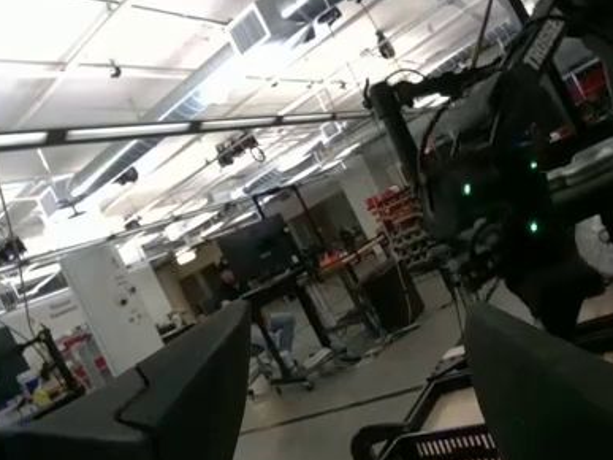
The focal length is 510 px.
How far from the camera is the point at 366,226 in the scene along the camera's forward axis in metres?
5.01

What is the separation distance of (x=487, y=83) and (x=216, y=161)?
4740 millimetres

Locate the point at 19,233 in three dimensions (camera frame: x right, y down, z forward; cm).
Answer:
(-273.2, 3.8, 489.6)

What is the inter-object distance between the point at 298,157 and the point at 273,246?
1.08m

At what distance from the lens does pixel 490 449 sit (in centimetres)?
48.1

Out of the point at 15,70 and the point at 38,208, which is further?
the point at 38,208

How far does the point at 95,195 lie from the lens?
197.86 inches

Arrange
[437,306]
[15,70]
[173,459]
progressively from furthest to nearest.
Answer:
1. [437,306]
2. [15,70]
3. [173,459]

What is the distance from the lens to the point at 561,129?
3.727 feet

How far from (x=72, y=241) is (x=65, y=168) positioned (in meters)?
0.72

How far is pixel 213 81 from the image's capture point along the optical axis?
4262mm

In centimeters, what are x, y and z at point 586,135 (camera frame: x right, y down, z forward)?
(61.3, -20.6, 110.9)

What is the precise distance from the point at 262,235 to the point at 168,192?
3.972ft

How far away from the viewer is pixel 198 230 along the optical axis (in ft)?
16.72

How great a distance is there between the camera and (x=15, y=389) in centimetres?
286.9

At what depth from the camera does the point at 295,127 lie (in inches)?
204.19

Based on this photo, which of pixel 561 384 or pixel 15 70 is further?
pixel 15 70

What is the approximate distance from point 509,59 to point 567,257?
222 mm

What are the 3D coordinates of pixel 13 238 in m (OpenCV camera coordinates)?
(-2.730, 0.081, 4.786)

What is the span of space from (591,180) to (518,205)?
577 mm

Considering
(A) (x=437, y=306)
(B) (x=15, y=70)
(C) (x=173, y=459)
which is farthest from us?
(A) (x=437, y=306)

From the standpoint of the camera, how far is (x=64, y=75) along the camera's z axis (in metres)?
3.74

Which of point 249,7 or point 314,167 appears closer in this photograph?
point 249,7
